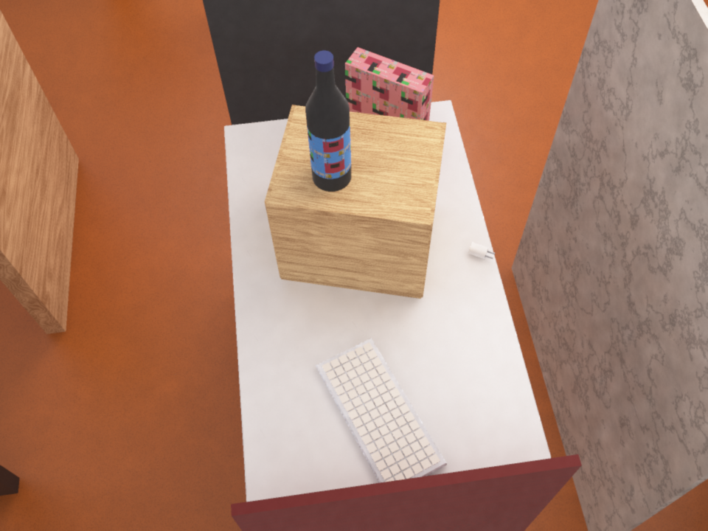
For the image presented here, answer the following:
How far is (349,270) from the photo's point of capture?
1.539 meters

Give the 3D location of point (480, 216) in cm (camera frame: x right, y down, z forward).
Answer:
(29.5, -11.4, 170.3)

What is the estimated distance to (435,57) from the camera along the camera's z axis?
330.6 centimetres

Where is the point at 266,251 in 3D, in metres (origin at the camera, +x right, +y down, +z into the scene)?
(-0.199, -0.033, 1.663)

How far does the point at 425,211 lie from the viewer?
1.364 metres

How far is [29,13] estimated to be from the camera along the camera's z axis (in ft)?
11.495

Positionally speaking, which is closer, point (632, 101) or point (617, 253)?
point (632, 101)

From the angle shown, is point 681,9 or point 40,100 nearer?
point 681,9

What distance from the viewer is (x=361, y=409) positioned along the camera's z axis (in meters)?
1.446

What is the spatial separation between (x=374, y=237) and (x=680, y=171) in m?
0.611

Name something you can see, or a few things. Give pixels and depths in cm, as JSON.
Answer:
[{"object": "plug", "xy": [479, 251], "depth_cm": 162.7}]

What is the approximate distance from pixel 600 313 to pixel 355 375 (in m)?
0.785

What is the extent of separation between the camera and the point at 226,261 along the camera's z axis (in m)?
2.760

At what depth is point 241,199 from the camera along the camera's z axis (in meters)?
1.740

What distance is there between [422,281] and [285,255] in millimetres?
292

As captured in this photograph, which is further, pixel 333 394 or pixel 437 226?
pixel 437 226

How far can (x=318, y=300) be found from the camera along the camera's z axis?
1.594 m

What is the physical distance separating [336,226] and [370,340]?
271mm
